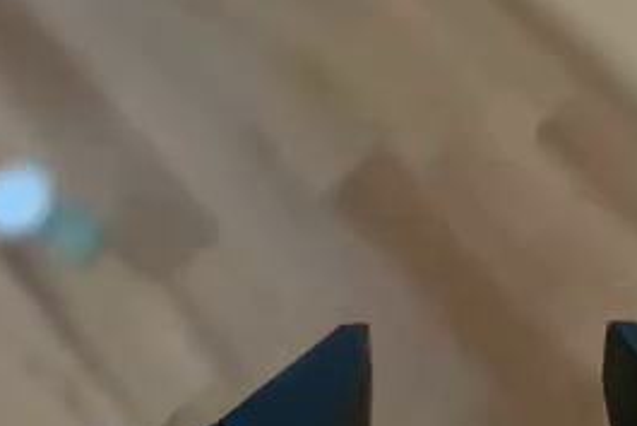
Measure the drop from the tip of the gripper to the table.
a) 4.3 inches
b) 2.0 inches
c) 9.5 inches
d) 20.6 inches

c

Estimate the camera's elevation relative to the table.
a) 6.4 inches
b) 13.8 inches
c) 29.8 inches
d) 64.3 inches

b

